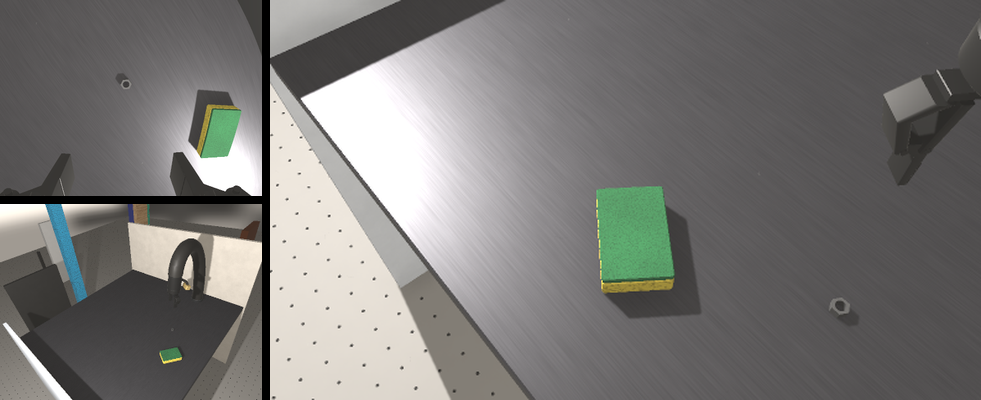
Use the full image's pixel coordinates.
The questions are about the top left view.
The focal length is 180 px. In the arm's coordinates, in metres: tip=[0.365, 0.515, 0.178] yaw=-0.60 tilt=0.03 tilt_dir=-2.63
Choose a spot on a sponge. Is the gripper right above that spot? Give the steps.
Sponge: pixel (218, 130)
Going straight down, the gripper lands at: (122, 86)
Offset right in the picture ≈ 0.180 m
Offset up in the picture ≈ -0.076 m
Picture right, in the arm's axes = (cos(yaw), sin(yaw)) = (cos(-0.60), sin(-0.60)) = (0.825, -0.565)
Picture up, in the arm's axes = (-sin(yaw), cos(yaw)) = (0.565, 0.825)
Move = offset right × picture right + offset up × picture up = 0.180 × (0.825, -0.565) + (-0.076) × (0.565, 0.825) = (0.106, -0.164) m
New position = tip + move = (0.365, 0.515) + (0.106, -0.164) = (0.471, 0.351) m
Length of the move = √(0.106² + (-0.164)²) = 0.195 m
Lined up (within 0.02 m)? 0.195 ≥ 0.02, so no
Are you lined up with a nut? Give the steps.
Nut: pixel (126, 87)
Going straight down, the gripper lands at: (122, 86)
Offset right in the picture ≈ 0.006 m
Offset up in the picture ≈ 0.002 m
Picture right, in the arm's axes = (cos(yaw), sin(yaw)) = (cos(-0.60), sin(-0.60)) = (0.825, -0.565)
Picture up, in the arm's axes = (-sin(yaw), cos(yaw)) = (0.565, 0.825)
Move = offset right × picture right + offset up × picture up = 0.006 × (0.825, -0.565) + 0.002 × (0.565, 0.825) = (0.006, -0.002) m
New position = tip + move = (0.365, 0.515) + (0.006, -0.002) = (0.371, 0.513) m
Length of the move = √(0.006² + (-0.002)²) = 0.006 m
Lined up (within 0.02 m)? 0.006 < 0.02, so yes
